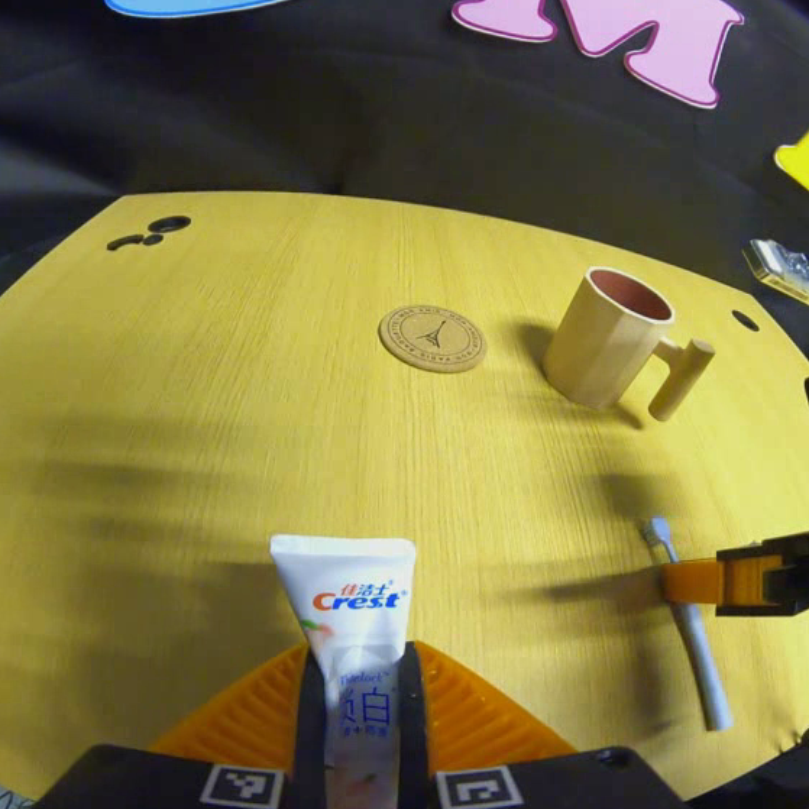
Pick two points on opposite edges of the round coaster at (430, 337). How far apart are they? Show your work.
Physical span ≈ 9.2 cm
Edge pixels: (381, 321), (484, 355)
Span in the image = sqrt((484 - 381)^2 + (355 - 321)^2) = 108 px
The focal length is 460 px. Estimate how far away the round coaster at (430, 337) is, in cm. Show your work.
Depth = focal length * physical span / span in the image = 460 * 9.2 / 108 = 39.2 cm
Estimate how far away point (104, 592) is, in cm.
20.7
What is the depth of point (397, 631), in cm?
12.0
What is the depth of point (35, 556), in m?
0.21
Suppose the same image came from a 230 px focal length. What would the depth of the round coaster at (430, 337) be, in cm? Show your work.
Depth = focal length * physical span / span in the image = 230 * 9.2 / 108 = 19.6 cm
